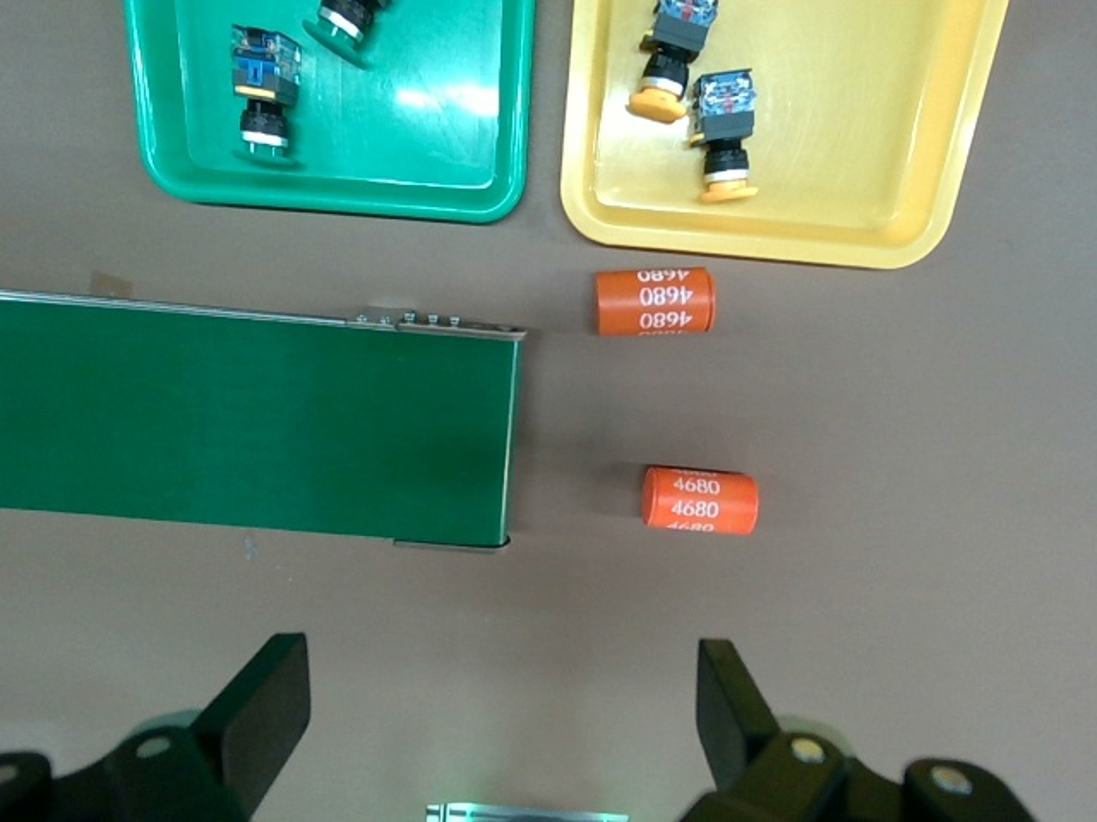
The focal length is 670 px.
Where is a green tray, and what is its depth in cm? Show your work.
Pixel: (417, 132)
Endpoints: (136, 111), (527, 111)
Size in the image = 527 - 136 = 391 px
True size ≈ 25.5 cm
Distance = focal length * true size / size in the image = 670 * 25.5 / 391 = 43.7 cm
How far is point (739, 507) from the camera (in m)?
0.496
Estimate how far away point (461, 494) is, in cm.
46.1
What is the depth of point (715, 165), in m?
0.436
